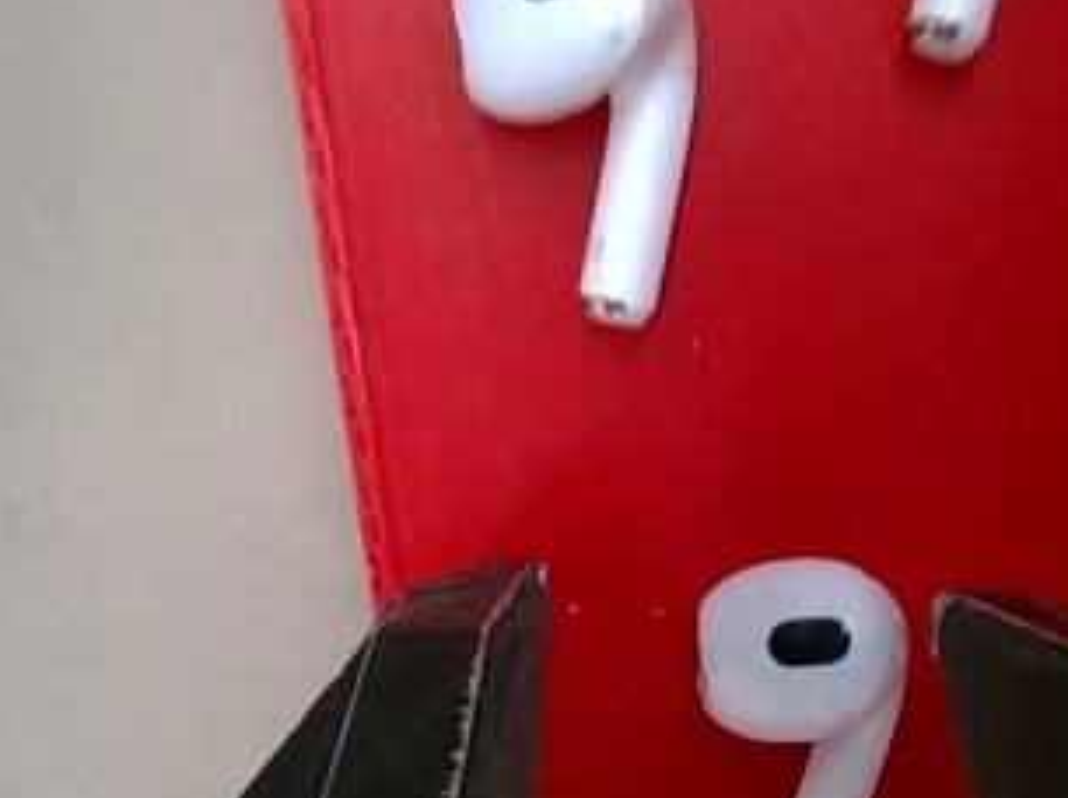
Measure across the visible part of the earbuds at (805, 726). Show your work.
Actual size ~ 1.6 cm
Edge pixels: (719, 726), (894, 726)
Size in pixels = 894 - 719 = 175 px
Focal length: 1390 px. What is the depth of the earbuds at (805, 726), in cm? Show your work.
Depth = focal length * actual size / size in pixels = 1390 * 1.6 / 175 = 12.7 cm
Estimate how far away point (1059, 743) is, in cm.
8.3
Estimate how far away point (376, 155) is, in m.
0.12
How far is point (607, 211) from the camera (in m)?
0.12
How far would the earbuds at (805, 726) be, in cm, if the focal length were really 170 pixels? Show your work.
Depth = focal length * actual size / size in pixels = 170 * 1.6 / 175 = 1.6 cm
